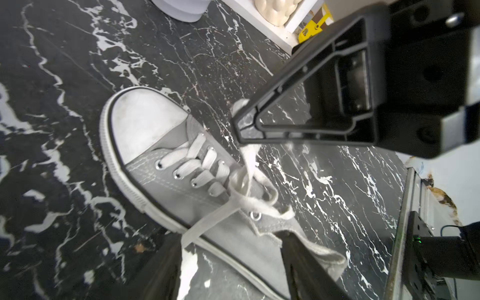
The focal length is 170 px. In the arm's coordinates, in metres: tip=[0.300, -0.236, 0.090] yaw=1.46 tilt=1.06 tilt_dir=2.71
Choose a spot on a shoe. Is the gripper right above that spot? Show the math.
Shoe: pixel (166, 166)
Spot straight below the gripper: (201, 243)
Offset right in the image: about -0.040 m
Offset up in the image: about 0.050 m
Image right, in the arm's axes = (cos(yaw), sin(yaw)) = (cos(1.46), sin(1.46)) = (0.111, 0.994)
Image up, in the arm's axes = (-sin(yaw), cos(yaw)) = (-0.994, 0.111)
Move = offset right * image right + offset up * image up = -0.040 * (0.111, 0.994) + 0.050 * (-0.994, 0.111) = (-0.054, -0.034) m
New position = tip + move = (0.300, -0.236) + (-0.054, -0.034) = (0.246, -0.270) m
Length of the move = sqrt((-0.054)^2 + (-0.034)^2) = 0.064 m
Lined up (within 0.02 m)? 0.064 >= 0.02, so no
